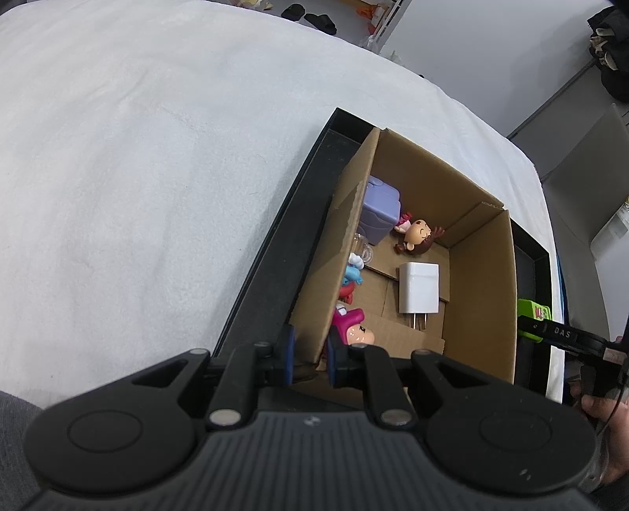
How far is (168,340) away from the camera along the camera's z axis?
191 millimetres

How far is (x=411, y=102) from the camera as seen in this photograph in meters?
0.426

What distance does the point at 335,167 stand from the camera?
0.304m

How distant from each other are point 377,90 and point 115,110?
383mm

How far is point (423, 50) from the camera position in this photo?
3.444 feet

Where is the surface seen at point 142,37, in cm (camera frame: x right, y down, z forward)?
(-27.1, -36.3, 30.7)

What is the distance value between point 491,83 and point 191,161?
1.530 metres

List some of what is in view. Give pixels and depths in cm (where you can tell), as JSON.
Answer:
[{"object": "white charger", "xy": [418, 287], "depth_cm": 23.9}, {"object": "pink figurine", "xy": [354, 328], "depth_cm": 19.4}, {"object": "cardboard box", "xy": [483, 298], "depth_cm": 22.1}, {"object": "blue figurine", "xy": [352, 277]}, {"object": "brown-haired figurine", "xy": [418, 234], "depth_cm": 25.5}, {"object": "purple box", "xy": [379, 210], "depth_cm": 23.0}]

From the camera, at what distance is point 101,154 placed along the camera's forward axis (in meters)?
0.224

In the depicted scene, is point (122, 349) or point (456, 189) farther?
point (456, 189)

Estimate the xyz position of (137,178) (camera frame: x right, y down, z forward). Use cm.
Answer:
(-15.8, -7.7, 22.7)

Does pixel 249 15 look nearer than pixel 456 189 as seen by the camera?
No

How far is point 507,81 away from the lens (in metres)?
1.004

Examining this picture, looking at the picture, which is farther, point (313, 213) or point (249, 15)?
point (249, 15)

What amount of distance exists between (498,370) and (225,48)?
51.3 cm

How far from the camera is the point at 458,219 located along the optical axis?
0.257 m

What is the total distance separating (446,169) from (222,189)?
195 millimetres

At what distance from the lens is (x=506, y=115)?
1177mm
